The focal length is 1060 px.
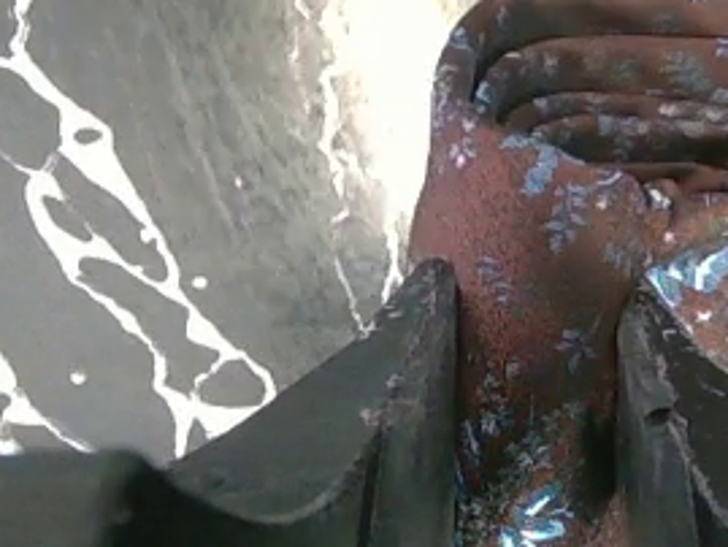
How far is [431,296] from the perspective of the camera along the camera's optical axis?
0.131m

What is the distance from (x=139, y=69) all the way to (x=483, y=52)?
7.5 centimetres

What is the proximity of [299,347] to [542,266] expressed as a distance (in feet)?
0.396

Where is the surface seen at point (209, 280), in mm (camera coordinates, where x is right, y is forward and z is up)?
(-32, 233, -1)

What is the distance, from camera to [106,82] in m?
0.220

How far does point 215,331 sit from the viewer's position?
239 mm

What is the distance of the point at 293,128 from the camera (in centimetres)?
21.4

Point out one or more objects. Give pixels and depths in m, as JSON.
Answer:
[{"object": "roll", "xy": [637, 134], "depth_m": 0.172}]

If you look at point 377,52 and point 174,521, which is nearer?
point 174,521

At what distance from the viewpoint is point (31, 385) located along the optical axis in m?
0.256

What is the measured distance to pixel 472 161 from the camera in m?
0.123

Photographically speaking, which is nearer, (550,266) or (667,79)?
(550,266)

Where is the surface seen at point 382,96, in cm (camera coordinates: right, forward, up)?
(0.4, 20.6, 3.5)

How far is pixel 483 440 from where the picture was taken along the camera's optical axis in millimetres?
129

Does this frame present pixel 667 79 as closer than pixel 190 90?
Yes

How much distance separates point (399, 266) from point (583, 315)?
0.100 meters

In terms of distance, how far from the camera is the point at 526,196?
0.118m

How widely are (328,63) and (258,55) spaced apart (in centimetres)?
1.4
